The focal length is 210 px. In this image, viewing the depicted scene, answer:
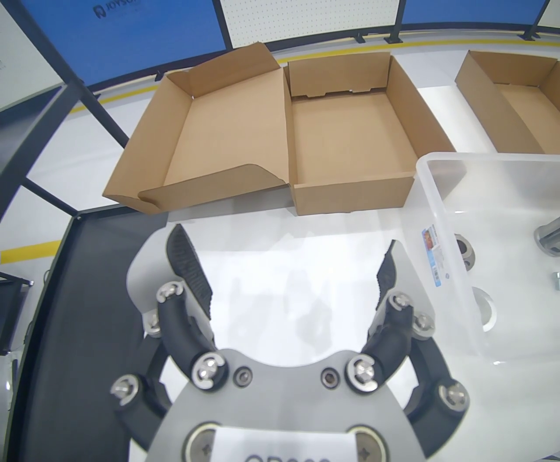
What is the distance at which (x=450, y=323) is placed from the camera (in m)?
0.175

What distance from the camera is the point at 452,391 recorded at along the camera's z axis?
0.208 feet

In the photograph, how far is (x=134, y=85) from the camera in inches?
52.32

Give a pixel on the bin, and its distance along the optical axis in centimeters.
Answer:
[437,210], 18.8 centimeters

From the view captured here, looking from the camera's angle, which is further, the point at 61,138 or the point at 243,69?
the point at 61,138

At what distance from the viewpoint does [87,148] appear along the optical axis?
1039mm

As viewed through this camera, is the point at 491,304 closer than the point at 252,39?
Yes

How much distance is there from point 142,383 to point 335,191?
0.801 ft

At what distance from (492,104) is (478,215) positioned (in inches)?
8.02

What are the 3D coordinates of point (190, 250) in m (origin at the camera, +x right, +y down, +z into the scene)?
(-0.045, 0.010, 0.111)

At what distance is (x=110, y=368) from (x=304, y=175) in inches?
20.72

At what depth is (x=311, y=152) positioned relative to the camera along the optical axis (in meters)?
0.349

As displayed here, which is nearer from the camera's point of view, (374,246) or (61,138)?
(374,246)

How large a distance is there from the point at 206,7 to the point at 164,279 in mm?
1565

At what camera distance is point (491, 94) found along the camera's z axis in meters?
0.307

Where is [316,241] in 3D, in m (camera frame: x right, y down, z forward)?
(0.056, 0.011, 0.280)

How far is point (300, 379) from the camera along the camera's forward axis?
0.060 meters

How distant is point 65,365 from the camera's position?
41.6 cm
